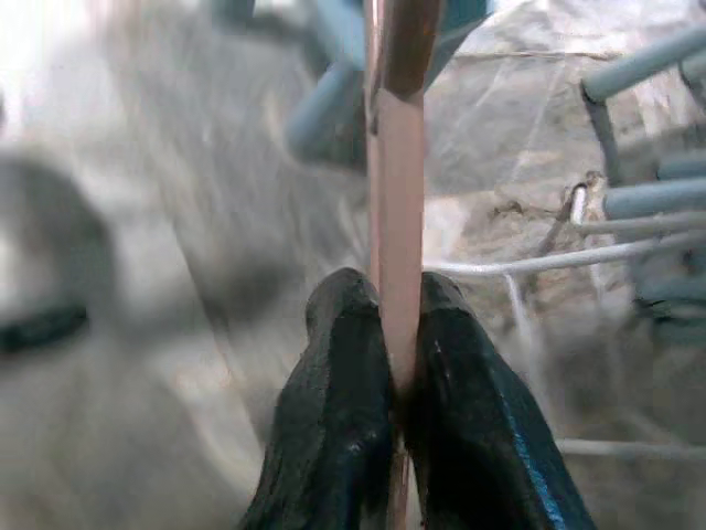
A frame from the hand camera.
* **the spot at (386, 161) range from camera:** 64 mm
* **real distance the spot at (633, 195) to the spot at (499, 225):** 371 mm
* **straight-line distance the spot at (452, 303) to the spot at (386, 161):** 26 mm
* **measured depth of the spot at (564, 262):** 742 mm
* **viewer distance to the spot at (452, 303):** 73 mm
